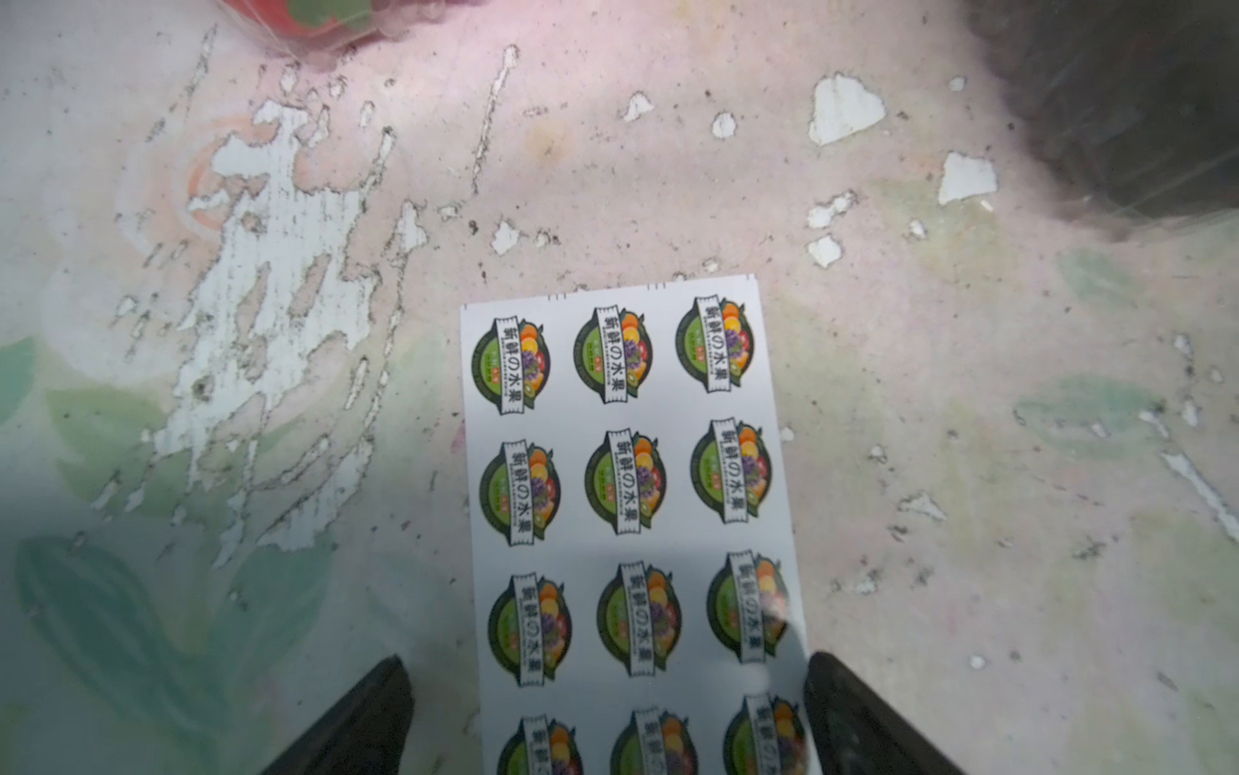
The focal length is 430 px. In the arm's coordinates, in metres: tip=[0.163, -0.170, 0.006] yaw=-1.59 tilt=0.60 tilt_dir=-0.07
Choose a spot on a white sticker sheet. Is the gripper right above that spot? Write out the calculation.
White sticker sheet: at (643, 652)
Going straight down, the gripper lands at: (605, 660)
Gap right in the image ≈ 0.009 m
Gap up in the image ≈ 0.001 m
Image right, in the arm's axes = (cos(yaw), sin(yaw)) = (cos(-1.59), sin(-1.59)) = (-0.019, -1.000)
Image up, in the arm's axes = (-sin(yaw), cos(yaw)) = (1.000, -0.019)
Move = gap right · image right + gap up · image up = 0.009 · (-0.019, -1.000) + 0.001 · (1.000, -0.019) = (0.001, -0.009) m
Goal = tip + move = (0.163, -0.170) + (0.001, -0.009) = (0.164, -0.179) m
Length of the move = √(0.001² + (-0.009)²) = 0.009 m
Lined up (within 0.02 m)? 0.009 < 0.02, so yes
